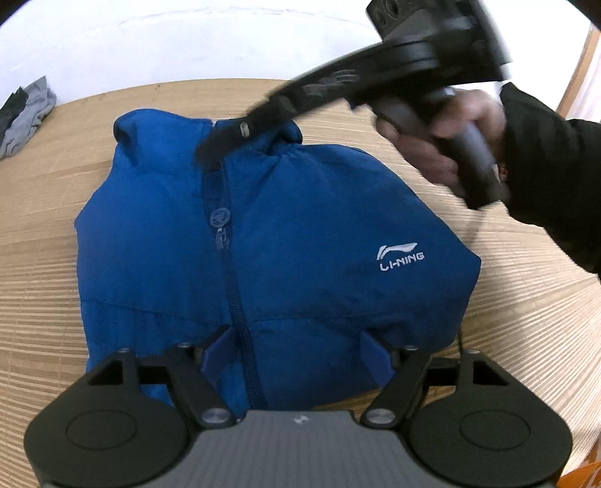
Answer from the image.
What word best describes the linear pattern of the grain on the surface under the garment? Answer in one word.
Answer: Striped
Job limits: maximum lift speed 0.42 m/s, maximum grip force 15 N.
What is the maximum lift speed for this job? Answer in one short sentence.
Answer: The maximum lift speed is 0.42 m/s.
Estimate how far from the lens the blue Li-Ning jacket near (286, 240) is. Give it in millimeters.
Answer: 191mm.
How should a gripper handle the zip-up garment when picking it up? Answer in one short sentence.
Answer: Pinch a fold of the fabric gently and lift slowly, keeping clear of the zip.
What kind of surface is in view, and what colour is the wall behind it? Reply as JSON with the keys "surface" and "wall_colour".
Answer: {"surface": "wooden tabletop", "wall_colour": "white"}
